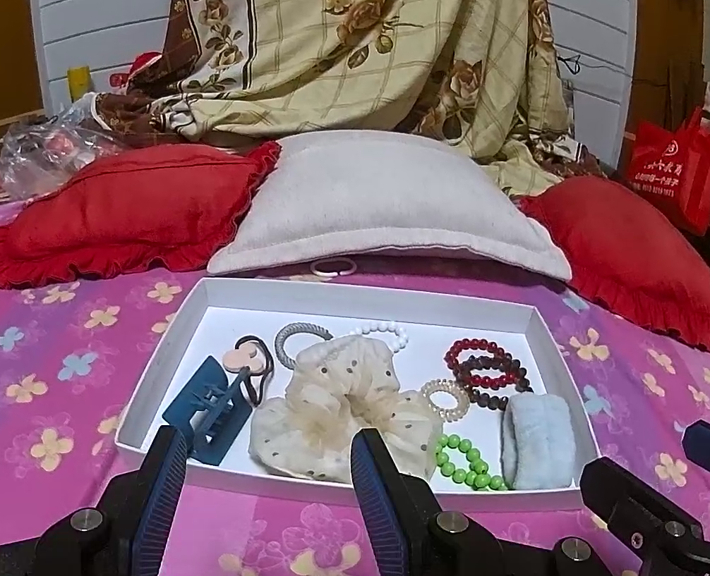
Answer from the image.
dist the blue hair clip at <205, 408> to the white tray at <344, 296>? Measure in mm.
190mm
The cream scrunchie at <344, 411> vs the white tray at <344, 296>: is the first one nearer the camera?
yep
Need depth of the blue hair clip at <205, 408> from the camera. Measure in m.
0.26m
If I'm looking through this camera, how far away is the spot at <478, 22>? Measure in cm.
86cm
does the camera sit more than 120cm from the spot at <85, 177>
nope
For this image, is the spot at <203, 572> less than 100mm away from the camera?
nope
